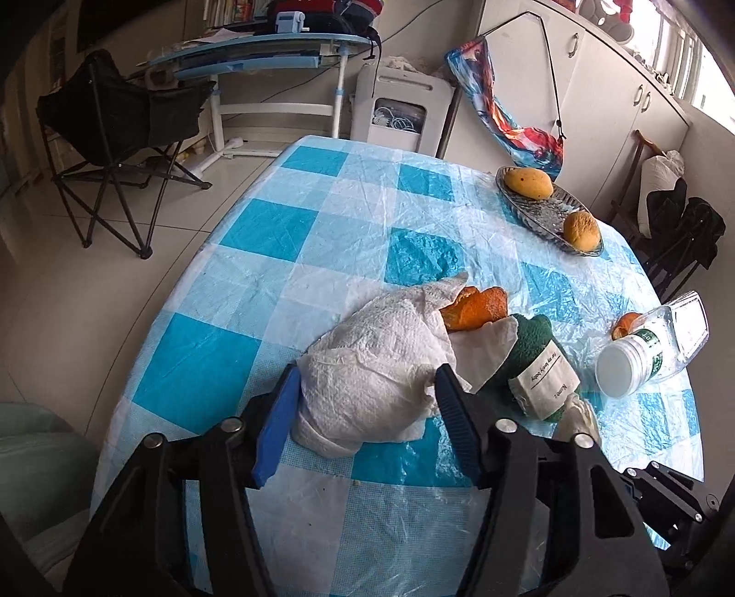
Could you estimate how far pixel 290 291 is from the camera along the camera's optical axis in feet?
0.51

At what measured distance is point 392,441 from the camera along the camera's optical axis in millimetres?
109

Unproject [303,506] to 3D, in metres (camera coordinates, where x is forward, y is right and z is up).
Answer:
(0.088, -0.025, -0.083)

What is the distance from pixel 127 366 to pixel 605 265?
91.7 cm

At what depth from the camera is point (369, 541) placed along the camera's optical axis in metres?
0.08

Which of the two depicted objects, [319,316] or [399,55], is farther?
[399,55]

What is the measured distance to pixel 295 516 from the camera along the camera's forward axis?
8.5 cm

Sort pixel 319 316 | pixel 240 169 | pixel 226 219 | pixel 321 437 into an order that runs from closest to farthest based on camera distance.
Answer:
pixel 321 437
pixel 319 316
pixel 226 219
pixel 240 169

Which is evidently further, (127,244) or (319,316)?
(127,244)

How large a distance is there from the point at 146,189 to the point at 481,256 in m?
1.36

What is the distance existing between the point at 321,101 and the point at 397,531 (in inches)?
53.77

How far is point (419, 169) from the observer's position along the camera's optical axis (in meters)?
0.27

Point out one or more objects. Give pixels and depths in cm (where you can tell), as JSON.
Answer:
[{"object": "orange peel", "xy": [477, 310], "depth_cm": 14.3}, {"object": "bottle", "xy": [642, 349]}, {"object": "large crumpled paper towel", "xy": [371, 368], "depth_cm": 11.5}, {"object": "glass dish", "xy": [547, 216]}, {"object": "green cloth", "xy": [528, 349], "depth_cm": 12.4}, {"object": "folding chair", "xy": [124, 119]}]

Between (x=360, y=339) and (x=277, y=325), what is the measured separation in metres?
0.04

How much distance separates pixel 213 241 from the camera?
16.9 cm

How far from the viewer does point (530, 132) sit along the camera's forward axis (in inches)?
31.95

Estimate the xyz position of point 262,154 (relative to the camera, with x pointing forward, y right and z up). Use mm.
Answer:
(1152, -482, 675)

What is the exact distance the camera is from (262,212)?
193 mm
